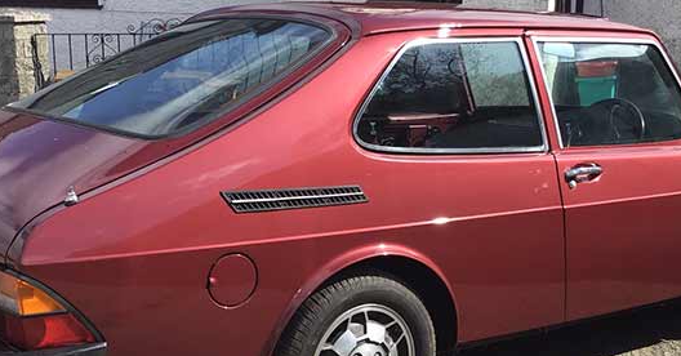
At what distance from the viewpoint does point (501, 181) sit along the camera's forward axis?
3.59 meters

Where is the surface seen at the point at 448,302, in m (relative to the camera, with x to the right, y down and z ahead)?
(0.39, 0.46, 3.53)

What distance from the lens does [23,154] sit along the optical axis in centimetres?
326

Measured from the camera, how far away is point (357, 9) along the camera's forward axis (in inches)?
153

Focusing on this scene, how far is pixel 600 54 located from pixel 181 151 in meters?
2.06

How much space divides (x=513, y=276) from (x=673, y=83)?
1.42 m

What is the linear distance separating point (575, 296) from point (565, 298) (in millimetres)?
59

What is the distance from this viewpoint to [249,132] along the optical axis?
10.2 feet

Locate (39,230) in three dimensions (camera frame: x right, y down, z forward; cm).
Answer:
(-86, 15, 281)

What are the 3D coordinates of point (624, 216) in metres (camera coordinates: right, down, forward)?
(1.16, 0.16, 3.93)

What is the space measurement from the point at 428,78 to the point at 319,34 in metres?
0.43

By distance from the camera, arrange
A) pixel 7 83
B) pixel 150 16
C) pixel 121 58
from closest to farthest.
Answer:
1. pixel 121 58
2. pixel 7 83
3. pixel 150 16

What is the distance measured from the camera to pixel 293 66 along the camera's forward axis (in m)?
3.38

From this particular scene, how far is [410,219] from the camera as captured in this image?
334 centimetres

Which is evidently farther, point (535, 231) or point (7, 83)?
point (7, 83)

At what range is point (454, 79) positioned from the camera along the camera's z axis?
12.0 ft

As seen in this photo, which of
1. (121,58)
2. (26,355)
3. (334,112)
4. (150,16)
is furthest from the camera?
(150,16)

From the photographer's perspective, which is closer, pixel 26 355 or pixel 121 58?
pixel 26 355

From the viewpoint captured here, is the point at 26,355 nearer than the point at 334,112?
Yes

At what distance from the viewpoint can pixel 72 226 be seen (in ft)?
9.26

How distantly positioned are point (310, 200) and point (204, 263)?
416mm

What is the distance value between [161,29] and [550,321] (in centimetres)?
791

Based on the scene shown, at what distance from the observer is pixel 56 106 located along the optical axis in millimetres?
3780
